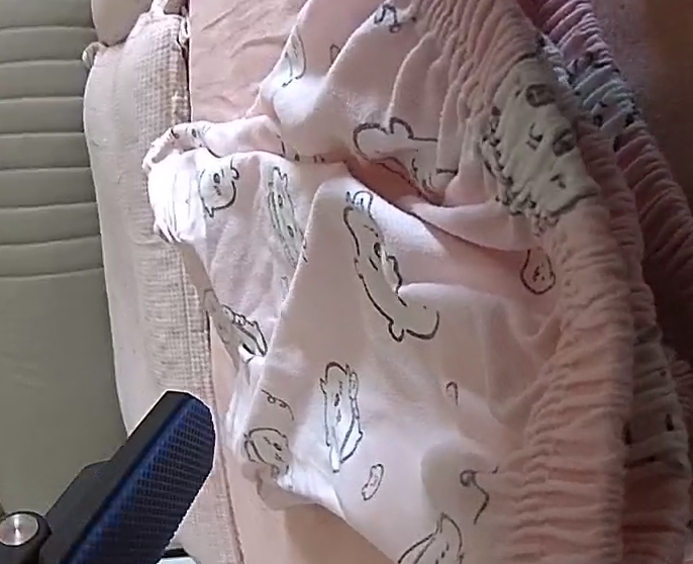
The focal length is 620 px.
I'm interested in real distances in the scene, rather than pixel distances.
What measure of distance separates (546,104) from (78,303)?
37.47 inches

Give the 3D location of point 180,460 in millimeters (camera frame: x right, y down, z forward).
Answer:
(-29, 31, 101)

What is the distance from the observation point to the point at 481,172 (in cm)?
10.2

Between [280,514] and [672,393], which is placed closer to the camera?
[672,393]

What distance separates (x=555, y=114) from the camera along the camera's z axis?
0.258 ft

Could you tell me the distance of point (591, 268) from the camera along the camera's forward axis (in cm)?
7.3

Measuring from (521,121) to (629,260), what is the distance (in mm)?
25

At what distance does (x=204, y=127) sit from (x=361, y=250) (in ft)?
0.727

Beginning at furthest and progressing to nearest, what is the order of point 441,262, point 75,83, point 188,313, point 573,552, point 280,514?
1. point 75,83
2. point 188,313
3. point 280,514
4. point 441,262
5. point 573,552

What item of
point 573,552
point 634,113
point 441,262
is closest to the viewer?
point 573,552

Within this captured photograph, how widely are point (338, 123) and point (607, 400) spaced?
0.107 metres

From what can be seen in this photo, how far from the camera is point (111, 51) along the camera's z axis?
0.763m

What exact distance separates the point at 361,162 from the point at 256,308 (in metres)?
0.155

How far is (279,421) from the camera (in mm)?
265

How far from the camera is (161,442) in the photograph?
0.096m

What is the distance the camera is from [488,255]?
0.109m

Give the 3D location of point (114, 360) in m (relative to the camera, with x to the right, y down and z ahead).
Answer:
(-0.378, 0.132, 0.949)

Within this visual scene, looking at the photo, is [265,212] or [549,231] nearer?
[549,231]

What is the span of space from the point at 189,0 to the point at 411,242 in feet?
1.678

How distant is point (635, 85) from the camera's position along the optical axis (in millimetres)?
101

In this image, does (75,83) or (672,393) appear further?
(75,83)

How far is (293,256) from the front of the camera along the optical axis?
248 mm

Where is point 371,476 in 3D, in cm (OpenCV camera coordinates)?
(0.6, 5.6, 17.3)
